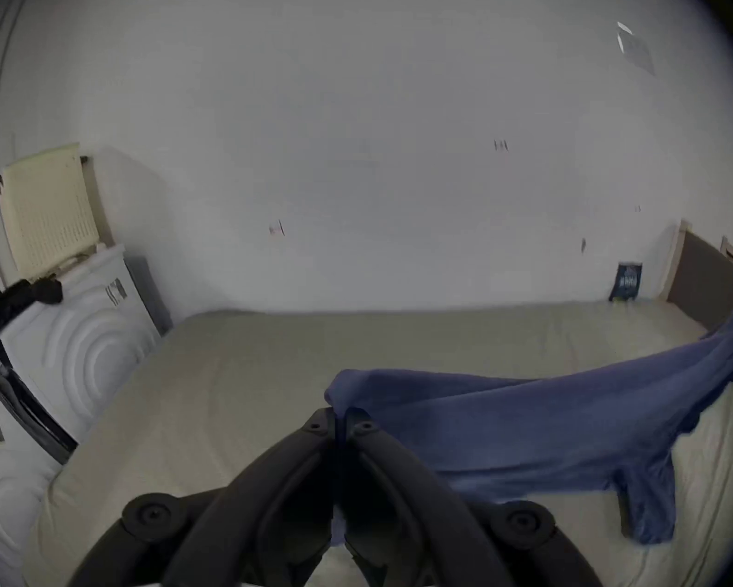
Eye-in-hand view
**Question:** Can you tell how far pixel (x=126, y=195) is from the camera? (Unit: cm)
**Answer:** Approximately 66.8 cm

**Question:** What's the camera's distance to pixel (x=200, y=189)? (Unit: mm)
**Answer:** Approximately 667 mm

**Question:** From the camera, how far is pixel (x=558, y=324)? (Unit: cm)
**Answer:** Approximately 61.9 cm

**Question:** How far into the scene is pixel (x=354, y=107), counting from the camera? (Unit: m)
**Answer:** Approximately 0.549 m

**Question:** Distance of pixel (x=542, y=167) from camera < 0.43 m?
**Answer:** Nope

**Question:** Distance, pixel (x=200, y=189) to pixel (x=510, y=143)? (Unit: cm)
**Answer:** Approximately 90.1 cm

